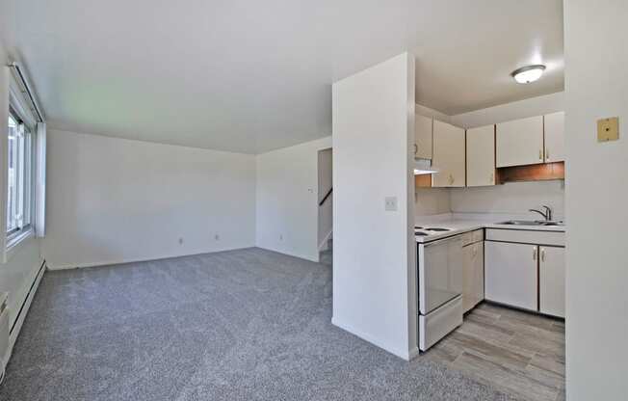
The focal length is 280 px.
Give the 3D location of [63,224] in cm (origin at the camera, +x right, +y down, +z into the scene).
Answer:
(-406, 38, 461)

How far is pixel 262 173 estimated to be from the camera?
672cm

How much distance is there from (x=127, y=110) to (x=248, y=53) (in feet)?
7.51

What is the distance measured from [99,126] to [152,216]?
1.82 meters

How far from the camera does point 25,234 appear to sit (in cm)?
331

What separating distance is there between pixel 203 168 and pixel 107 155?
1668mm

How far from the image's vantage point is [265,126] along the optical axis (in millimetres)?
4316

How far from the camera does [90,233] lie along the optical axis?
4.82 meters

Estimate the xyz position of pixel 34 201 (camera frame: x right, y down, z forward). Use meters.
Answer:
(-3.77, 0.02, 3.84)

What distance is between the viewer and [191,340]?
2328mm

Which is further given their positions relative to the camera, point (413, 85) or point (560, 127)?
point (560, 127)

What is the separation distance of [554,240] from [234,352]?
3023mm

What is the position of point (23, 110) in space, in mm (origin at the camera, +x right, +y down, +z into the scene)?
(-3126, -969, 3066)

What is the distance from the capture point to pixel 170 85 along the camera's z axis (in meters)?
2.75

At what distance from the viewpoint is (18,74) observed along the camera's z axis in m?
2.41

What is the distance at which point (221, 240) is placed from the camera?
20.7 feet

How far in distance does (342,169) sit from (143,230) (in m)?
4.50

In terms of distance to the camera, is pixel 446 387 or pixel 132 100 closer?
pixel 446 387

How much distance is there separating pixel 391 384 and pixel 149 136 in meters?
5.12

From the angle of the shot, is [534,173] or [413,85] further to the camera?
[534,173]

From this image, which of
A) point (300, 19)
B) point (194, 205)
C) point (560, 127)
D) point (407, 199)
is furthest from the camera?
point (194, 205)

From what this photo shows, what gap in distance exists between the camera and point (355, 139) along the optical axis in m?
2.47

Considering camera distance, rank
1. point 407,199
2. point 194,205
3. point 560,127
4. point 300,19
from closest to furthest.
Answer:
1. point 300,19
2. point 407,199
3. point 560,127
4. point 194,205
